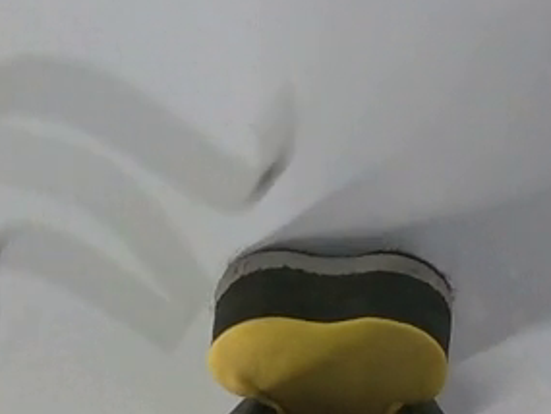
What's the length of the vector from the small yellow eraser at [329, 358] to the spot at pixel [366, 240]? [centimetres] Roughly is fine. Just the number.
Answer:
5
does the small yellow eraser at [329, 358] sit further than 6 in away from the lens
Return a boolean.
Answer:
False
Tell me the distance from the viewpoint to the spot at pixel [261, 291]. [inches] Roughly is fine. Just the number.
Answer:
5
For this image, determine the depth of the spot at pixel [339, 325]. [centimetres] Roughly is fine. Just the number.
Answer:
11
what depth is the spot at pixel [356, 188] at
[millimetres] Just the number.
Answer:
154
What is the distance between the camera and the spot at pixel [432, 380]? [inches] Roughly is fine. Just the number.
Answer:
5
